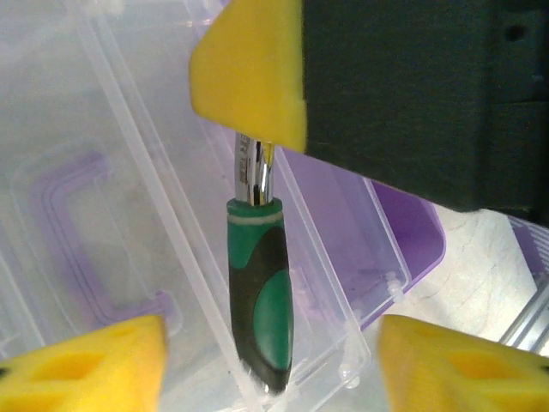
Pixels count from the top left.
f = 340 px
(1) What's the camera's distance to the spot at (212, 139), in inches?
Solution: 11.6 inches
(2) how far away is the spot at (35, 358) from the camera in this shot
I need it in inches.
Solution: 2.6 inches
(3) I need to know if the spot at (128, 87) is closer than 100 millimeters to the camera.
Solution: No
